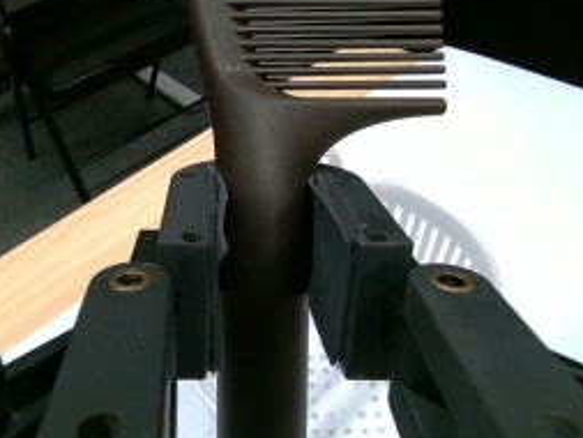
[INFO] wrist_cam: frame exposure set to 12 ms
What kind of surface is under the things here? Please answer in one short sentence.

They are over a tabletop that looks white in one part and light wood in another.

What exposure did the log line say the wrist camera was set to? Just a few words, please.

12 ms

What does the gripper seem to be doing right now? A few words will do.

Holding a dark comb by its handle

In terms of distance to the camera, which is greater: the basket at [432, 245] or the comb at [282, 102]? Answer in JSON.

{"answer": "basket"}

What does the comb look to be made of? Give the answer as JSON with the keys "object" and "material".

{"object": "comb", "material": "plastic"}

